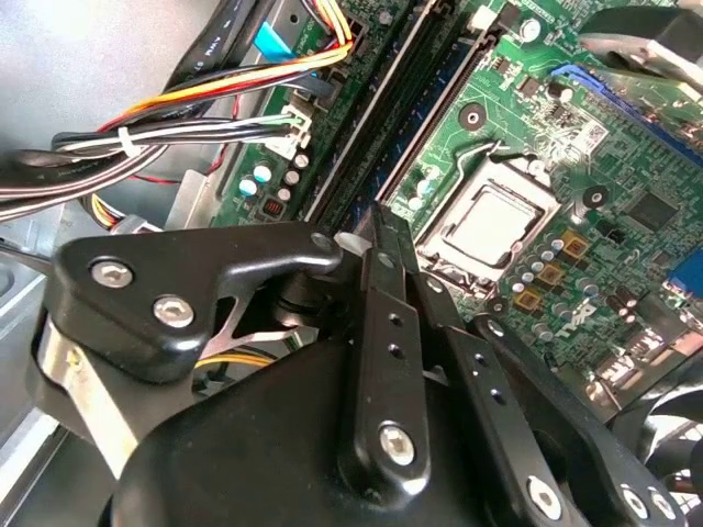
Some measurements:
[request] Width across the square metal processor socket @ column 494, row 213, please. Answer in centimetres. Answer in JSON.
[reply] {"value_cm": 6}
